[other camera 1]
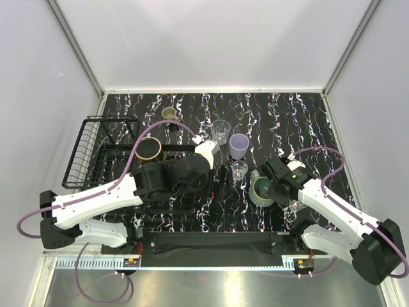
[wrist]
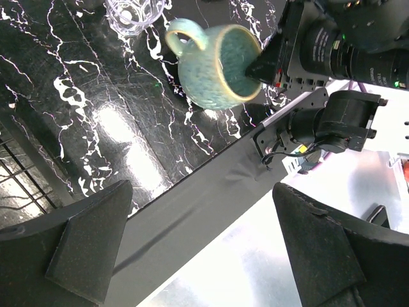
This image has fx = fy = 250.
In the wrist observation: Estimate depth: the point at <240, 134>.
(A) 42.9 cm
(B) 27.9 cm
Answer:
A
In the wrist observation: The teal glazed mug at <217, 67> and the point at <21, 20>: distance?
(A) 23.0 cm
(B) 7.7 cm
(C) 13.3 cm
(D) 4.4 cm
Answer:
A
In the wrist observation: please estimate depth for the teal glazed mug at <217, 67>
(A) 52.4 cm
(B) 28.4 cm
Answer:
B
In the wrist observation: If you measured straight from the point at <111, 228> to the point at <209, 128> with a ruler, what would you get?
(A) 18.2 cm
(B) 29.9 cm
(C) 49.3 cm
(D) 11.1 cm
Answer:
B
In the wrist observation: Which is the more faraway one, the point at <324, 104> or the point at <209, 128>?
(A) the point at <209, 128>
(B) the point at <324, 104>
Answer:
B
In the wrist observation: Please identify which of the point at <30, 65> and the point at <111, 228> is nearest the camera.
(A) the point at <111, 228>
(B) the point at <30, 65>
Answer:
A
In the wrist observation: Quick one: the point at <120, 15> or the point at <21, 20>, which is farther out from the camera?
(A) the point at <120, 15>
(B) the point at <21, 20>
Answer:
A
